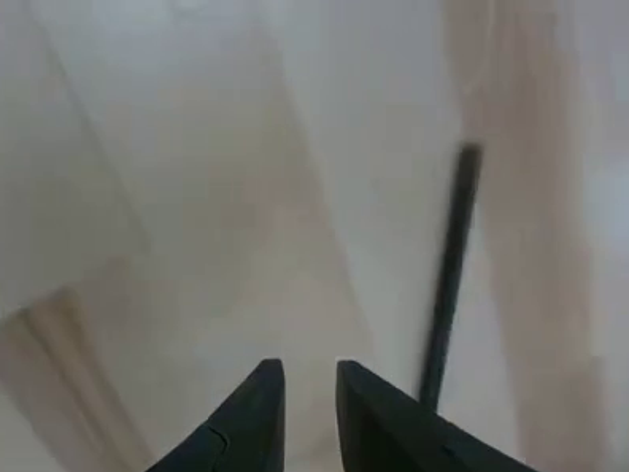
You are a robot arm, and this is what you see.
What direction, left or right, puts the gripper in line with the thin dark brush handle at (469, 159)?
Right
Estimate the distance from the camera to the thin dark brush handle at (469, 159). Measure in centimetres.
Approximately 14 cm
